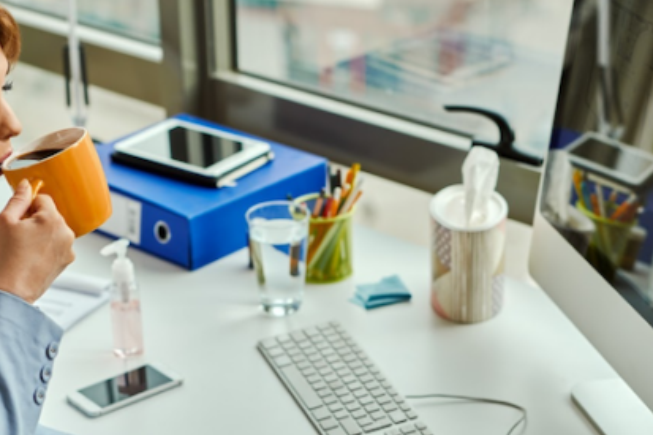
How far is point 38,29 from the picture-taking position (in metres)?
2.45

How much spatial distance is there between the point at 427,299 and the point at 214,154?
45 cm

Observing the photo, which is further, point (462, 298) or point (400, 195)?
point (400, 195)

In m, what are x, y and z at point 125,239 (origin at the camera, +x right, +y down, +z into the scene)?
(-0.29, 0.03, 1.69)

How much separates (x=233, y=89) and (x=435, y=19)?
17.0 inches

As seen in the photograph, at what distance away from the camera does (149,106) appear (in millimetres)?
2373

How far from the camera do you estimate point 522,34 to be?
1.88 m

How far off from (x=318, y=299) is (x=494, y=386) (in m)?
0.32

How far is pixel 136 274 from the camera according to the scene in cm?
174

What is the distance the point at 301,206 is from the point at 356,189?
100 millimetres

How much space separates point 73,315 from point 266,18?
82 cm

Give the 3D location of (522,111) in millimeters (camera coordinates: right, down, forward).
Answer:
(318, -172, 1927)

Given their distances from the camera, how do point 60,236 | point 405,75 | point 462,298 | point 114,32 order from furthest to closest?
point 114,32 → point 405,75 → point 462,298 → point 60,236

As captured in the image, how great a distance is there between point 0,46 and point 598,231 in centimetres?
71

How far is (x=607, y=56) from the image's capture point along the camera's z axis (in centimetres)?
138

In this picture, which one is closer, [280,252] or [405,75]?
[280,252]

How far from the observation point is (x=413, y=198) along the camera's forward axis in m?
2.04

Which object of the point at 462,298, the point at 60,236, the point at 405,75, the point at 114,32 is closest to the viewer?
the point at 60,236

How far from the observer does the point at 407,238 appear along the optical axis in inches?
83.0

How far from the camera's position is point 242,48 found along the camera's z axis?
88.3 inches

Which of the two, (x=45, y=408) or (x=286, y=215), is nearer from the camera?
(x=45, y=408)

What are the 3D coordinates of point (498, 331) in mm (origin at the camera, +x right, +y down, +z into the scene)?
(232, 154, 1587)

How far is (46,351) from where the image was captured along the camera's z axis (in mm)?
1134
